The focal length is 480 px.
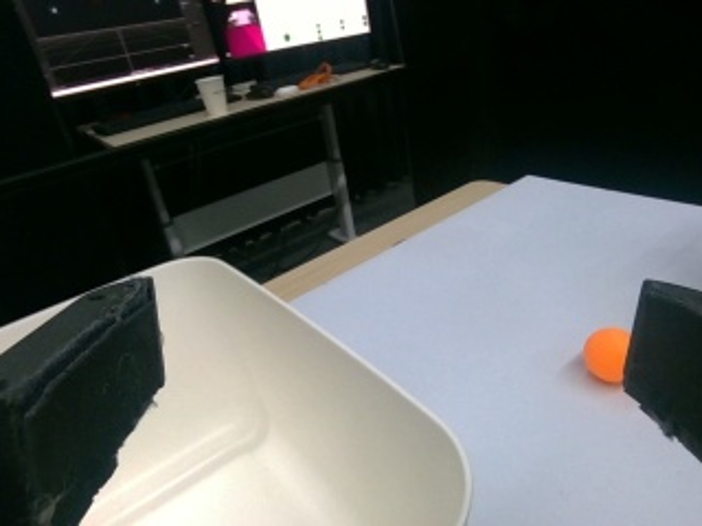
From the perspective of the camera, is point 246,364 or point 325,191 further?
point 325,191

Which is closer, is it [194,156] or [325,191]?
[194,156]

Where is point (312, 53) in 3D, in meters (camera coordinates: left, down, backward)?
(0.152, -0.827, -1.875)

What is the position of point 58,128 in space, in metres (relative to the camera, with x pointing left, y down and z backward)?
(0.739, -0.341, -1.194)

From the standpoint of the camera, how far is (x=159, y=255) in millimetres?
1714

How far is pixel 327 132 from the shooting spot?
1.932m

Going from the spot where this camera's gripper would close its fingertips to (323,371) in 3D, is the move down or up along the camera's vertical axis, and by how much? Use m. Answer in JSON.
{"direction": "down", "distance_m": 0.047}

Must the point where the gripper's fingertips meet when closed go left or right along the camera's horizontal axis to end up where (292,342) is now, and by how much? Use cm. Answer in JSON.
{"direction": "left", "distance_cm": 4.1}

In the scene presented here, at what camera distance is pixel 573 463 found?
309 mm

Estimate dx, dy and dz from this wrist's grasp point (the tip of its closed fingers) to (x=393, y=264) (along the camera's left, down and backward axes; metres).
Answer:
(-0.042, -0.006, -0.463)

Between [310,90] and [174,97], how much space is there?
0.545m

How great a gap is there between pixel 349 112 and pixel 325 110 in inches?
20.55

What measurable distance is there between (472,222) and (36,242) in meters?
1.301

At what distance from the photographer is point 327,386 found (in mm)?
241

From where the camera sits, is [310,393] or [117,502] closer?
[310,393]

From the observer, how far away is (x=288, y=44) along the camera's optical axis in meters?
1.690

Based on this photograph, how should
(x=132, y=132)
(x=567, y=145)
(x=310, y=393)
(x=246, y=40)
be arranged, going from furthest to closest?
1. (x=246, y=40)
2. (x=132, y=132)
3. (x=567, y=145)
4. (x=310, y=393)

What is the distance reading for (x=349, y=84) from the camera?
137.4 centimetres

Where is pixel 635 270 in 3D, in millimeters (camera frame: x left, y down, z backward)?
(-290, 8, -484)

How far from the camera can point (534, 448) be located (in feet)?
1.061

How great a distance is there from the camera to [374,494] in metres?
0.253

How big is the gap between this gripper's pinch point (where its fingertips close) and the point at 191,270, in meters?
0.238

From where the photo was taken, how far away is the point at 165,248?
1741mm

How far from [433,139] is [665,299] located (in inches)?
61.48

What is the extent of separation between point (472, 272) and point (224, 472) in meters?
0.327

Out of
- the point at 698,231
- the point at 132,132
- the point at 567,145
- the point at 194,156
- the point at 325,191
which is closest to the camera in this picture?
the point at 698,231

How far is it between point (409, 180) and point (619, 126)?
1.792m
